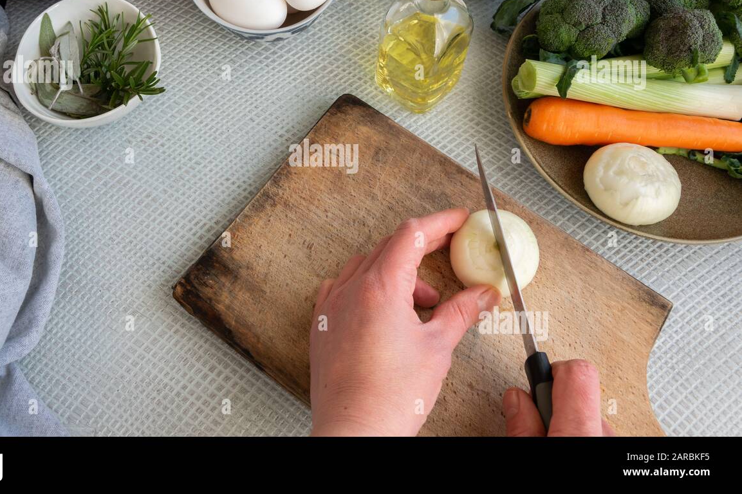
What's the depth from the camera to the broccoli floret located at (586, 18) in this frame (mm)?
588 millimetres
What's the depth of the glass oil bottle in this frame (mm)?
619 millimetres
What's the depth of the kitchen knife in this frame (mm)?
517 millimetres
